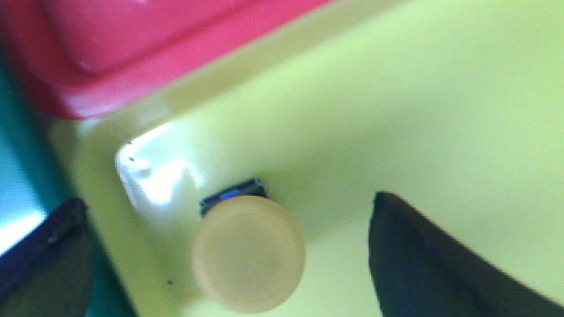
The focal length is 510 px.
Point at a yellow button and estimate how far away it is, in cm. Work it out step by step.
Location: (247, 242)
Edges: (249, 196), (249, 312)
Size in pixels = 312 - 196 = 116 px
Physical size ≈ 3.8 cm
Depth = focal length × physical size / size in pixels = 510 × 3.8 / 116 = 16.7 cm
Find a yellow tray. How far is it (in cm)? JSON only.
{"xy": [416, 89], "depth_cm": 25.3}
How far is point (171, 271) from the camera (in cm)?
24.6
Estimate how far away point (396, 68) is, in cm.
25.4
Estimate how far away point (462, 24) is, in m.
0.254
